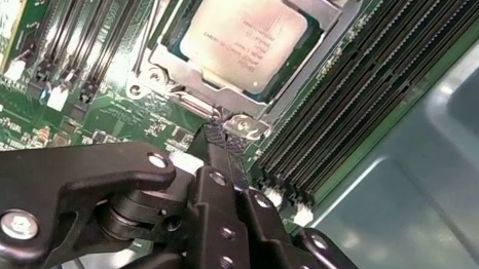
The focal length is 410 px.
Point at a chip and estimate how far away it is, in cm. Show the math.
Pixel: (243, 33)
Endpoints: (200, 6), (286, 59)
Size in pixels = sqrt((286 - 200)^2 + (59 - 6)^2) = 101 px
True size: about 4.3 cm
Distance from the camera = focal length * true size / size in pixels = 410 * 4.3 / 101 = 17.5 cm
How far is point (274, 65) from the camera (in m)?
0.18
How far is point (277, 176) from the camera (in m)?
0.21
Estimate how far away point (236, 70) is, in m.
0.18
